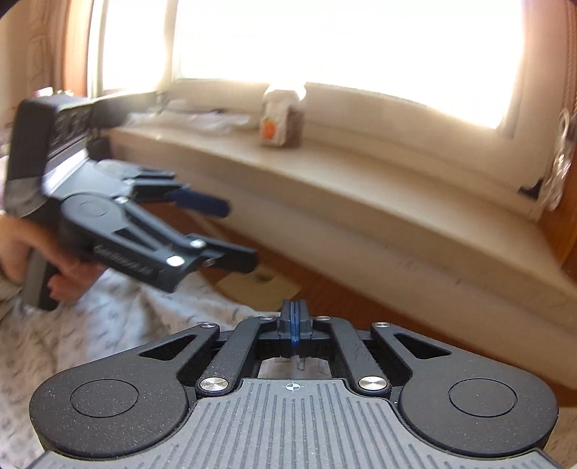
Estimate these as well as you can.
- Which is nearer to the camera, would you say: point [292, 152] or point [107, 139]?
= point [292, 152]
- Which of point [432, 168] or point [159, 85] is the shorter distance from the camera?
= point [432, 168]
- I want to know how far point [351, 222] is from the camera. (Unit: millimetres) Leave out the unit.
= 203
